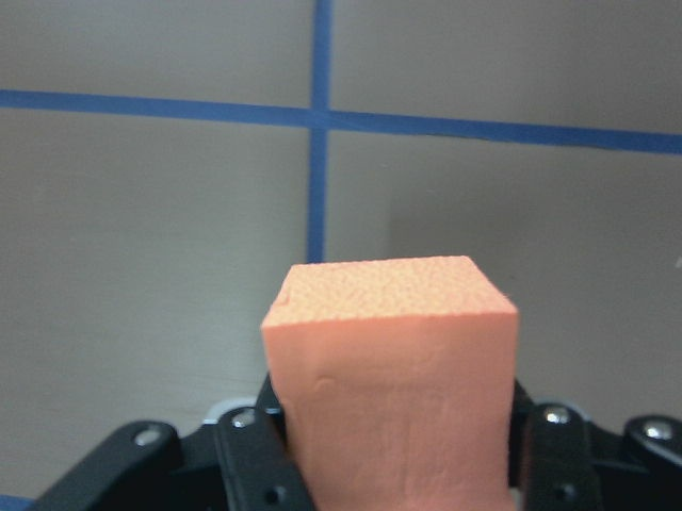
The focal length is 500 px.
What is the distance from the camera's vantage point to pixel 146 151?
0.264 metres

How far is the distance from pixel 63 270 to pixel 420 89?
21.5cm

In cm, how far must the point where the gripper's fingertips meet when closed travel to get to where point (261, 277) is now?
12.4

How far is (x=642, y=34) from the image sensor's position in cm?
23.9

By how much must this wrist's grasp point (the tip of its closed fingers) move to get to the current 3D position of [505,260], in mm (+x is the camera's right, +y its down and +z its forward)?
(68, -35, 95)

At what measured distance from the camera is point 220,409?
27.3 centimetres

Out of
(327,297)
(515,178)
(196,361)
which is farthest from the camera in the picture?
(196,361)

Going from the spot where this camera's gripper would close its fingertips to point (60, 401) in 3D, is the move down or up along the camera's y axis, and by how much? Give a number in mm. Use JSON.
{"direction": "down", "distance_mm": 45}

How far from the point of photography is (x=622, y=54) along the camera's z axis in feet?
0.790

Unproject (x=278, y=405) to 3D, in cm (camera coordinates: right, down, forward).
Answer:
(-1.7, 3.6, 11.8)

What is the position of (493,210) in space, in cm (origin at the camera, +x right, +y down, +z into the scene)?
(7.3, -2.2, 25.2)

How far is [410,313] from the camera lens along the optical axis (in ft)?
0.375

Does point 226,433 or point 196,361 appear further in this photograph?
point 196,361

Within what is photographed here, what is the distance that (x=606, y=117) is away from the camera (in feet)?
0.800

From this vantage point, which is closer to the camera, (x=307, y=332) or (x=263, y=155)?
(x=307, y=332)

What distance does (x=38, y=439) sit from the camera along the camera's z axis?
0.931ft

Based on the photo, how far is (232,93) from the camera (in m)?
0.257

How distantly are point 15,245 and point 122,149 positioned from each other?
3.24 inches

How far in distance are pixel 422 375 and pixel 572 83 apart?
0.635 feet

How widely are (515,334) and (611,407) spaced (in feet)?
0.594

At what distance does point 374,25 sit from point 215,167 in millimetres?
109

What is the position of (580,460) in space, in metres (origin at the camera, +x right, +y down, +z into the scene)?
(0.043, 0.039, 0.093)

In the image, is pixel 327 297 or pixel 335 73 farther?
pixel 335 73

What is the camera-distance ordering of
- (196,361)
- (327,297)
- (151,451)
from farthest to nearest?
1. (196,361)
2. (327,297)
3. (151,451)

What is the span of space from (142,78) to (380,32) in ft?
0.414

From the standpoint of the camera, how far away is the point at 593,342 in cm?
25.4

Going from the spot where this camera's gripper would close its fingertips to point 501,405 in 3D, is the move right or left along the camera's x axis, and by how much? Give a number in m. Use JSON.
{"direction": "right", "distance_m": 0.024}
